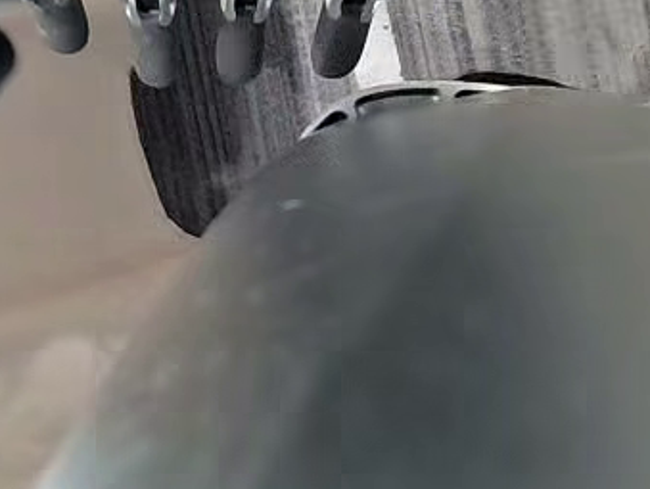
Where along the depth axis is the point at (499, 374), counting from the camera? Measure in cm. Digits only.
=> 10.3
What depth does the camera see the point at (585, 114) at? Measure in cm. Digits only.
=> 17.2
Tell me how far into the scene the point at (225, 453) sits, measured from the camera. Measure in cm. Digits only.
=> 9.3
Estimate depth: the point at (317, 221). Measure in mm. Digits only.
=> 143
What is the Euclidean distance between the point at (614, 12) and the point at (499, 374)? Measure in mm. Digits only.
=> 559
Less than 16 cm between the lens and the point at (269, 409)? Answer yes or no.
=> yes
